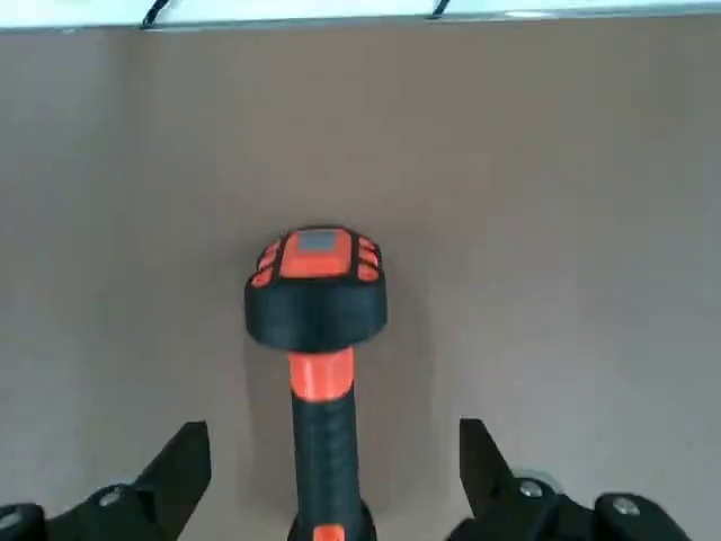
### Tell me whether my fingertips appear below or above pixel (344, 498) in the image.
above

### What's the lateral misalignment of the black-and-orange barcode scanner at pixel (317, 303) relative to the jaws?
left by 0.4 inches

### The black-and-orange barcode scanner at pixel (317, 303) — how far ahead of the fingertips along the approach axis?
1.6 inches

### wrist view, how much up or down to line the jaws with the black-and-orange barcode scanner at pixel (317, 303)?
up by 1.4 inches

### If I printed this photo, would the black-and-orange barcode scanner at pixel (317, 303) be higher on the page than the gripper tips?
yes

